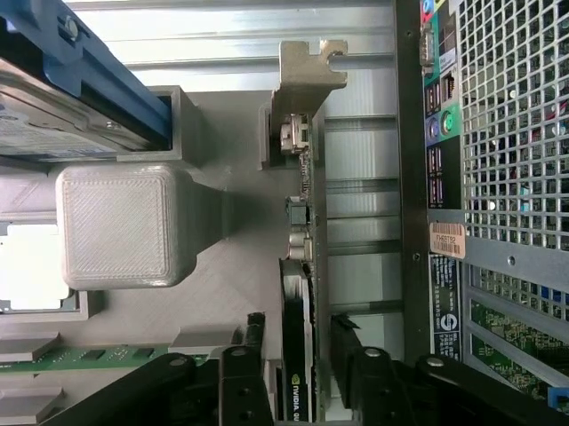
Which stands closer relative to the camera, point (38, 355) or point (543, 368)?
point (543, 368)

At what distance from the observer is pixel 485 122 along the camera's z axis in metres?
0.149

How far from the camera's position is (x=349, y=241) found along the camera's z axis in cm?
22.7

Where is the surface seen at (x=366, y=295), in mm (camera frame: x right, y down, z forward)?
(54, 51, 227)

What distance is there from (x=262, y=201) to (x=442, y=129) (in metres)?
0.110

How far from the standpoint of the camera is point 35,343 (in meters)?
0.205

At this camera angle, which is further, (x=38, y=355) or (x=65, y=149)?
(x=38, y=355)

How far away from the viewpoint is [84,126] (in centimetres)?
12.8

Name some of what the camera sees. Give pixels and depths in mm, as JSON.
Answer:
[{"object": "gpu", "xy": [298, 373], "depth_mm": 144}]

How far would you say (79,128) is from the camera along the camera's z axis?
5.14 inches

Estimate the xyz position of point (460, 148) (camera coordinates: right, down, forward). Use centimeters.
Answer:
(8.6, -3.4, 17.0)

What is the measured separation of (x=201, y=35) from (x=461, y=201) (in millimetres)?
184

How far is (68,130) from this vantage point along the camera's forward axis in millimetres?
133

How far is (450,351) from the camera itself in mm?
211

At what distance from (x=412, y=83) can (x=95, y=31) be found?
200 millimetres

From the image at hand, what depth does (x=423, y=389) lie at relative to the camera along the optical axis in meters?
0.093

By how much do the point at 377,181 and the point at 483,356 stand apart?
0.410ft

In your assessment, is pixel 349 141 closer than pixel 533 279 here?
No
